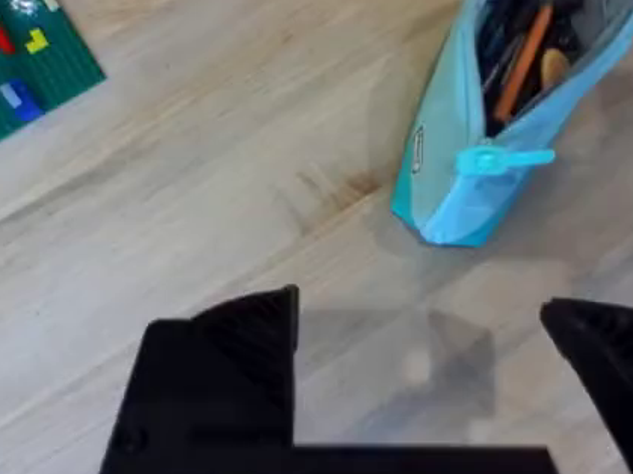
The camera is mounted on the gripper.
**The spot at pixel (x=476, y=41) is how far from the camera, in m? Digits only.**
0.420

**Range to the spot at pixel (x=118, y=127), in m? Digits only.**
0.438

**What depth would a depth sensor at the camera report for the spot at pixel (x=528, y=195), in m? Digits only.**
0.435

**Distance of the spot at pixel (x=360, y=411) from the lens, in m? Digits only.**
0.399

